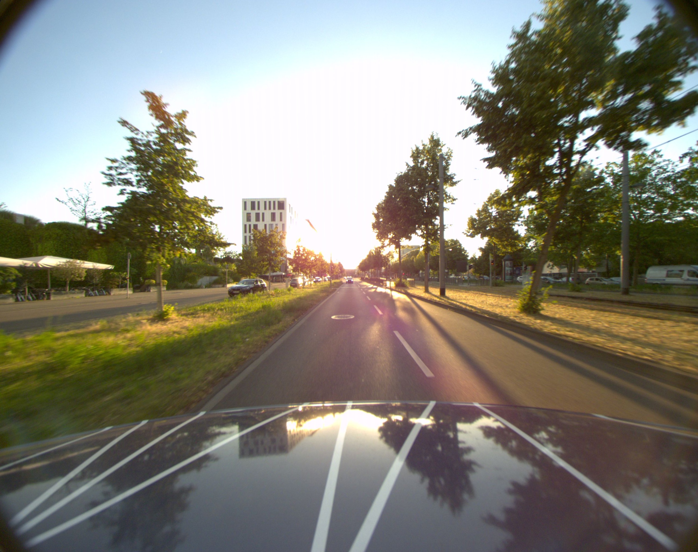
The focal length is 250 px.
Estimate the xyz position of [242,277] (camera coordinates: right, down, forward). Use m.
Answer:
(-18.47, -0.24, 41.84)

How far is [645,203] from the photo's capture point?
82.2ft

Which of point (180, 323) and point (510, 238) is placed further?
point (510, 238)

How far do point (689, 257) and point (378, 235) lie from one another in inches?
1646

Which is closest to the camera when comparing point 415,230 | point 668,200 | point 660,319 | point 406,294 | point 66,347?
point 66,347

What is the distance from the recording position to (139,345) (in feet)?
17.6

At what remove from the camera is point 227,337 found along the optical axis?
6.26m

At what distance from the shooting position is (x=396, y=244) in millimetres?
27535

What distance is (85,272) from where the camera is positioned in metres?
17.8

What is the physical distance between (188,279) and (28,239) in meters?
13.6

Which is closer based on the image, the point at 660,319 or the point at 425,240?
the point at 660,319

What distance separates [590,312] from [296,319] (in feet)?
36.2

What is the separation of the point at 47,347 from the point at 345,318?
24.3 ft

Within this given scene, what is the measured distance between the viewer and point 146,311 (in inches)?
480

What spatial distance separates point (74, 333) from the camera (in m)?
7.33

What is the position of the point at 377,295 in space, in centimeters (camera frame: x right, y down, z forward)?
(224, 137, 2036)

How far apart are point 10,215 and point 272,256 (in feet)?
87.8

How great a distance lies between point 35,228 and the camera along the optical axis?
23.5 metres

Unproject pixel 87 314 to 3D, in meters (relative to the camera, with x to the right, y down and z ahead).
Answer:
(-11.96, 1.64, 11.13)

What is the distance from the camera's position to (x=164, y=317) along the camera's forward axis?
7.86m

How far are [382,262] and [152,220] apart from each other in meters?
43.0

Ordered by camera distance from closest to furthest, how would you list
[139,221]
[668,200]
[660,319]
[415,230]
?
[139,221] < [660,319] < [415,230] < [668,200]

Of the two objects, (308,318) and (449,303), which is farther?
(449,303)
